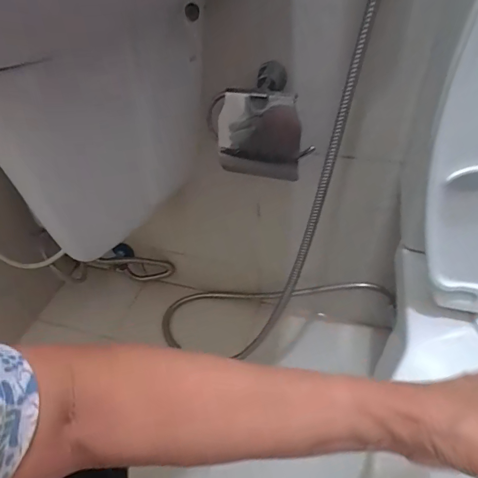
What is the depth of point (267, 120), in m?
0.495
